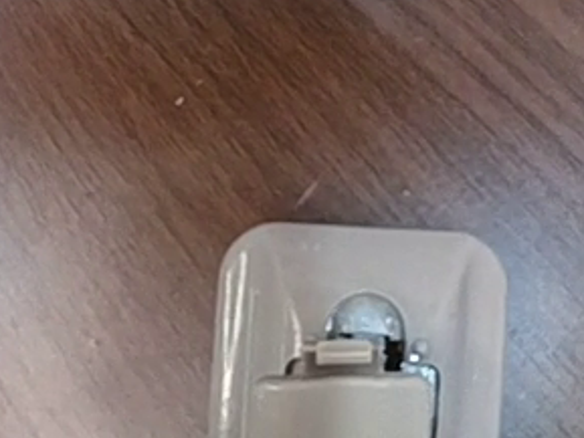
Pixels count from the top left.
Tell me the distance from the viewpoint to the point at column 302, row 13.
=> 0.137 metres
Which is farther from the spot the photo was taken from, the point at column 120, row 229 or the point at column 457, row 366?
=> the point at column 120, row 229
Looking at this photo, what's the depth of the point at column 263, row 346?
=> 0.107 metres
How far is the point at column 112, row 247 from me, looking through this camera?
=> 0.133 metres
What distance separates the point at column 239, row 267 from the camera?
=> 0.113 metres
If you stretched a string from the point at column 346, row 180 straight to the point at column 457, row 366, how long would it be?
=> 0.043 metres
